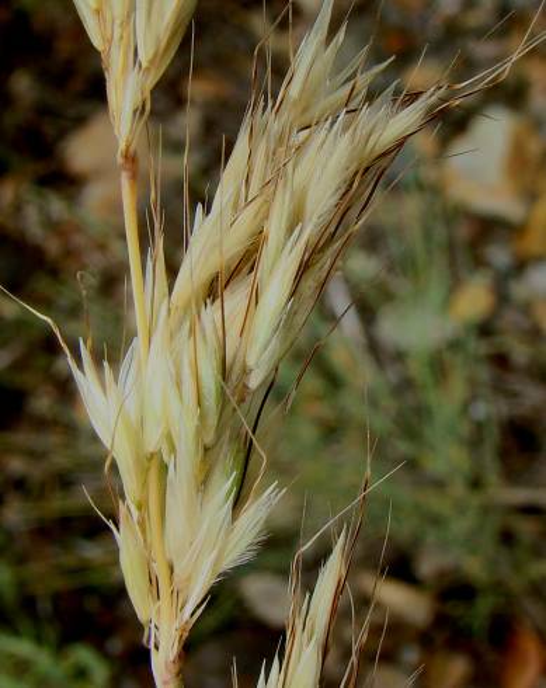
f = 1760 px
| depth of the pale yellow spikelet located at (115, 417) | 13 centimeters |
